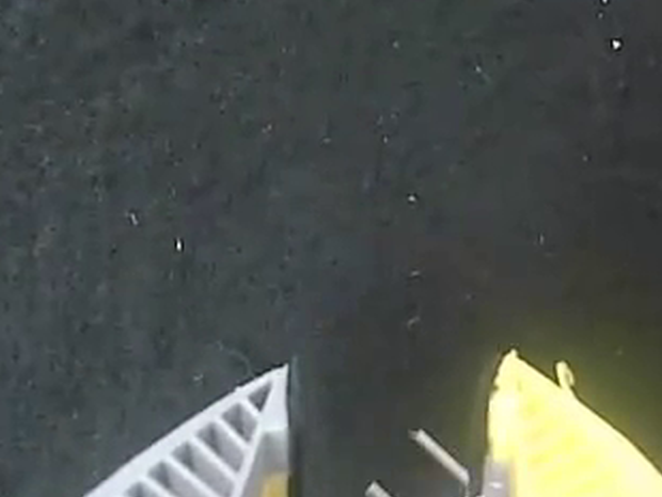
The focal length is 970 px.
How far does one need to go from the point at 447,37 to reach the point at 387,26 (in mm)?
12

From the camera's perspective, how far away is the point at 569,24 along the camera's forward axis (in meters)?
0.196

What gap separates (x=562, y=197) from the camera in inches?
7.37

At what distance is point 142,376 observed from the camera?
172 mm

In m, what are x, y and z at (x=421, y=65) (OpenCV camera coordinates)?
(0.018, -0.036, 0.191)

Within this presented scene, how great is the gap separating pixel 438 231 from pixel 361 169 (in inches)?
0.74

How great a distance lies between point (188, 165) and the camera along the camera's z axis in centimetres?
18.1

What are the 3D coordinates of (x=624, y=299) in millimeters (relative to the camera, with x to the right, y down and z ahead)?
(57, 10, 184)

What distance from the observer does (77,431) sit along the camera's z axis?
169 millimetres

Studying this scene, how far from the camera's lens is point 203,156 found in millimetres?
182

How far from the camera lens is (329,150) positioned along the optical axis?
185mm

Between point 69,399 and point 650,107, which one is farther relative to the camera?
point 650,107

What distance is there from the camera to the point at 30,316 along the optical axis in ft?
0.567

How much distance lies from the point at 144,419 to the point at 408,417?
47 mm

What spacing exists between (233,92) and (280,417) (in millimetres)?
82

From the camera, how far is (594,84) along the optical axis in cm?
19.3

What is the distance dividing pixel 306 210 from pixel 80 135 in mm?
43

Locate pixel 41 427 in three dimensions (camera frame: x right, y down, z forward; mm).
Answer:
(-49, 30, 169)
